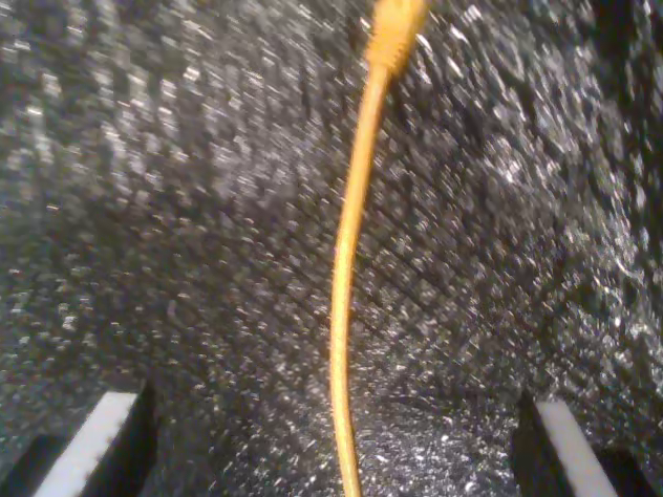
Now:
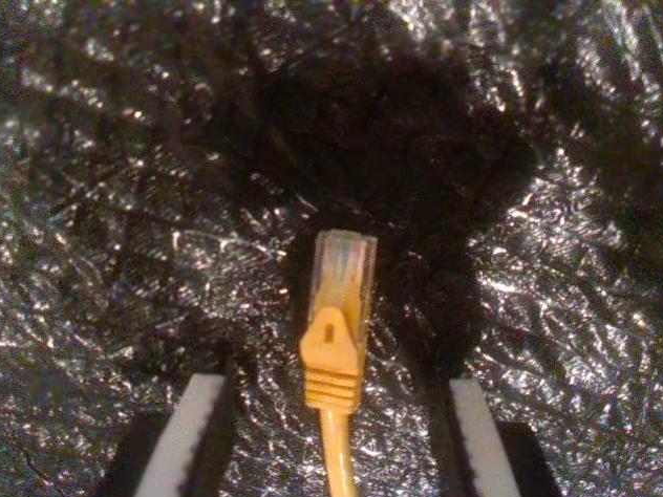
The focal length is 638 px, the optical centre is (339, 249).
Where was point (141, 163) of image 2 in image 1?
out of view
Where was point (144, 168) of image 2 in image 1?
out of view
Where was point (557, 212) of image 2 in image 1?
out of view
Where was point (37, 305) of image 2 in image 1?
out of view
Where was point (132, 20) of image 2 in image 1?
out of view
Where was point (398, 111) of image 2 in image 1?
out of view
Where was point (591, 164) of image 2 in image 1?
out of view
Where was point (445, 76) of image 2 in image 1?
out of view
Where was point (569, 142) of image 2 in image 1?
out of view
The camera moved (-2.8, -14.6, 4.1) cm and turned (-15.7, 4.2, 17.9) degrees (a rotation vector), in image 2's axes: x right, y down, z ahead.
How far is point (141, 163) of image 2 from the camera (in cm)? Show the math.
In image 1: out of view, so can't triangulate
Estimated depth ≈ 11.9 cm
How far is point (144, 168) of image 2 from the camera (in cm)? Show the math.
In image 1: out of view, so can't triangulate
Estimated depth ≈ 11.9 cm
